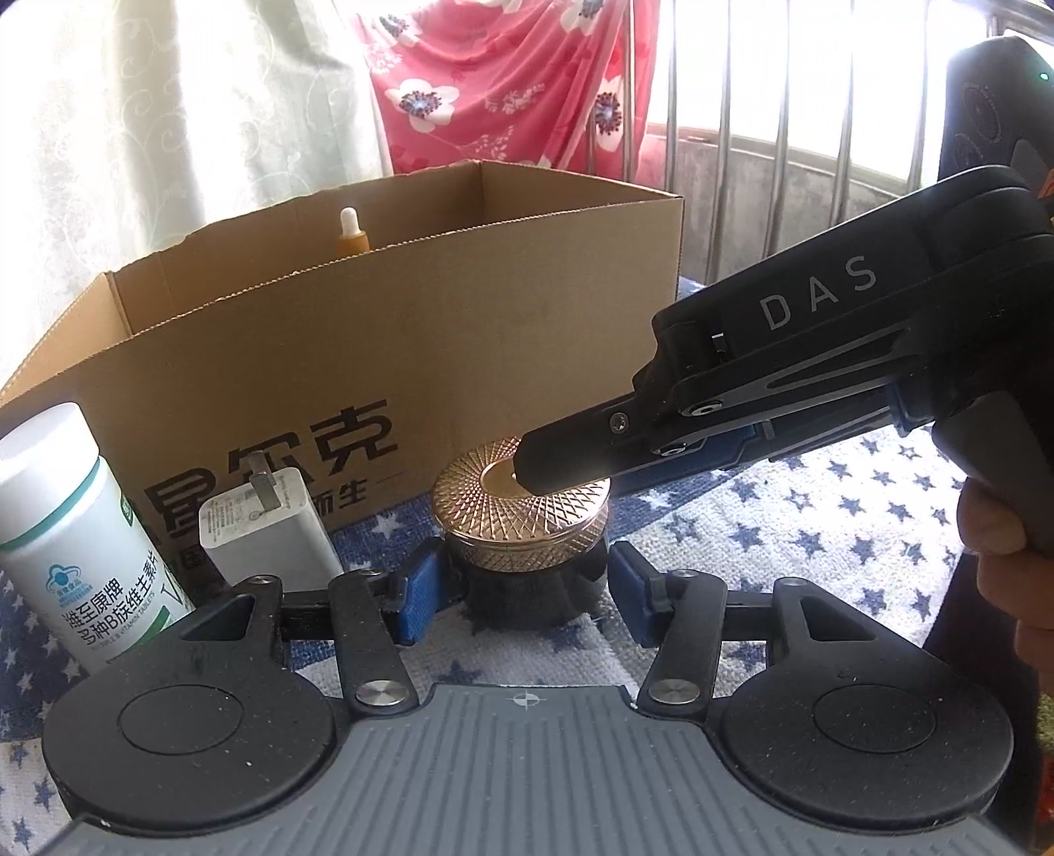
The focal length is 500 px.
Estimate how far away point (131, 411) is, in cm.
12.2
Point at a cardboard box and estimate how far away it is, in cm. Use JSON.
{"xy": [499, 307], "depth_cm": 18.2}
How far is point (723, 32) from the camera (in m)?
0.737
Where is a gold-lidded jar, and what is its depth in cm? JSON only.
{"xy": [528, 557], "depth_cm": 12.9}
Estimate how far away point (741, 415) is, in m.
0.092
